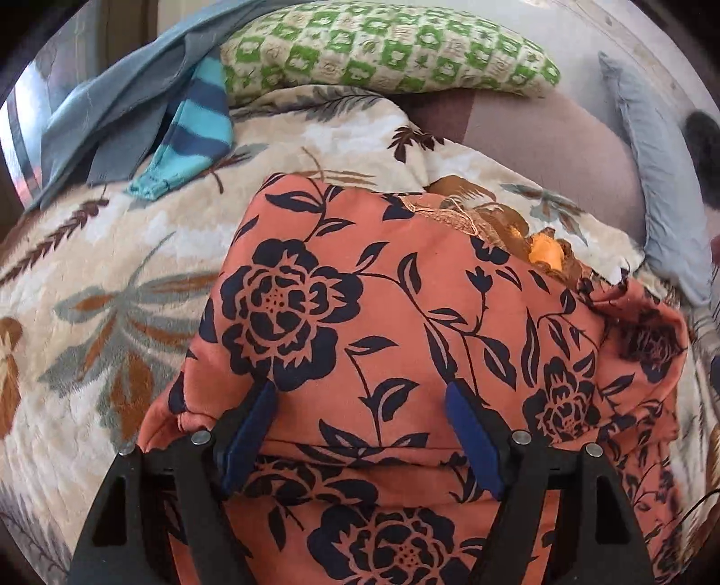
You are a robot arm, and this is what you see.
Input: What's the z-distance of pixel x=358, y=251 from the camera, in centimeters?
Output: 15.6 centimeters
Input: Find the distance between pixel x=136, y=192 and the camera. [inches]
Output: 7.4 inches
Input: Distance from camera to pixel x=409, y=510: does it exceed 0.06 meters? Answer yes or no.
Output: yes
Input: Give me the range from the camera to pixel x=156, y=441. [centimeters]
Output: 8.3 centimeters
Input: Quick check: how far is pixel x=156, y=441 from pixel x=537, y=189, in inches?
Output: 18.9 inches
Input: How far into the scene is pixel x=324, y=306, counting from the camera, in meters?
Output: 0.136 meters
